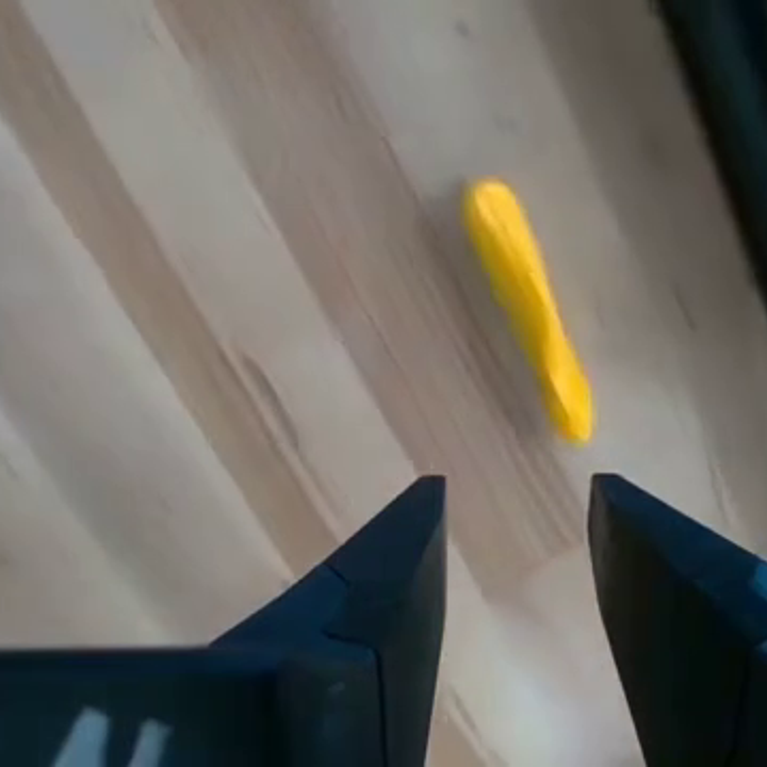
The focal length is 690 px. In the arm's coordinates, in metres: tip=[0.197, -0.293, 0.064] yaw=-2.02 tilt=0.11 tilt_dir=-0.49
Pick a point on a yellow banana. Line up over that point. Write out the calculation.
Yellow banana: at (527, 309)
Spot straight below the gripper: (498, 383)
Gap right in the picture: about 0.005 m
Gap up in the picture: about 0.021 m
Picture right, in the arm's axes = (cos(yaw), sin(yaw)) = (cos(-2.02), sin(-2.02)) = (-0.434, -0.901)
Picture up, in the arm's axes = (-sin(yaw), cos(yaw)) = (0.901, -0.434)
Move = gap right * picture right + gap up * picture up = 0.005 * (-0.434, -0.901) + 0.021 * (0.901, -0.434) = (0.017, -0.014) m
New position = tip + move = (0.197, -0.293) + (0.017, -0.014) = (0.214, -0.307) m
Length of the move = sqrt(0.017^2 + (-0.014)^2) = 0.022 m
Lined up before moving (within 0.02 m)? 0.022 >= 0.02, so no
